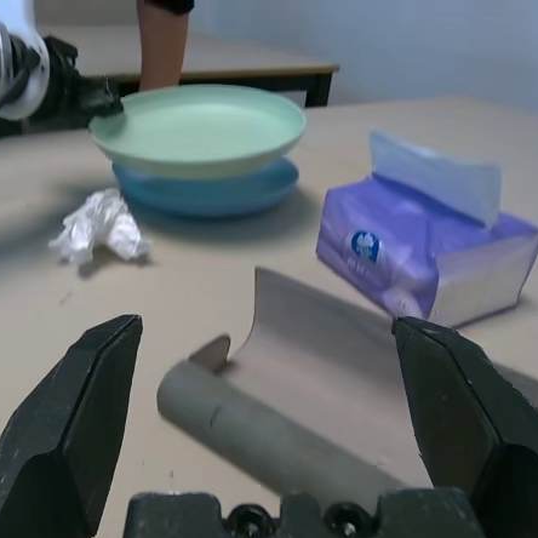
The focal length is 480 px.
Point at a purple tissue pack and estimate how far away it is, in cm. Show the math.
Position in the image: (417, 235)
Edge pixels: (324, 207), (532, 264)
Span in pixels = √((532 - 324)² + (264 - 207)²) = 216 px
True span ≈ 14.6 cm
Depth = focal length × true span / span in pixels = 480 × 14.6 / 216 = 32.4 cm
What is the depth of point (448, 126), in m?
0.836
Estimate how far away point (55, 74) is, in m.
0.364
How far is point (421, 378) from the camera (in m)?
0.105
